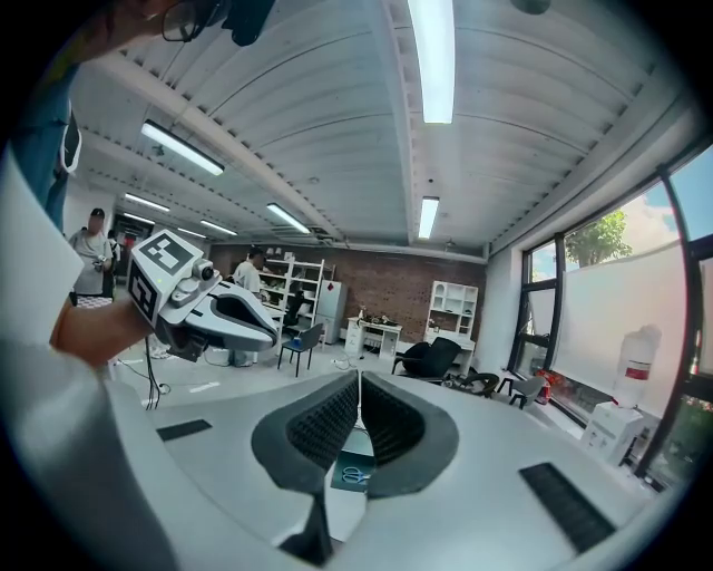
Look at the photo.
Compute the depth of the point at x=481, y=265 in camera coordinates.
around 152.4 inches
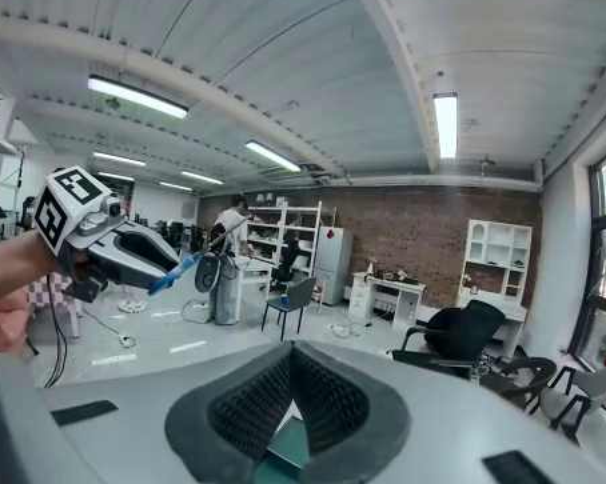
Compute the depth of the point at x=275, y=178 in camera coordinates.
around 208.5 inches
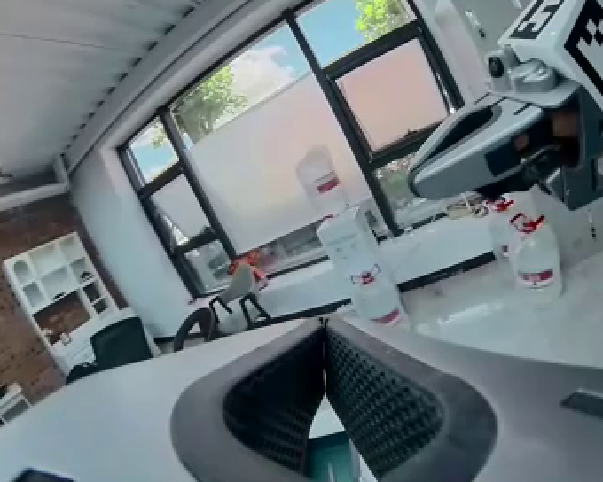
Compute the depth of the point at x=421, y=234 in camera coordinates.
around 88.4 inches
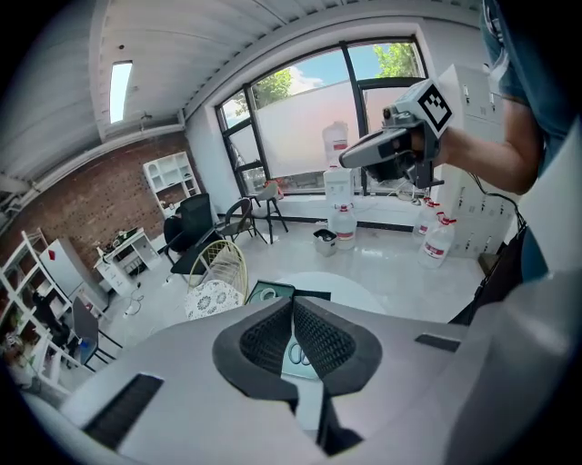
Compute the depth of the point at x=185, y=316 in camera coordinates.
around 46.8 inches
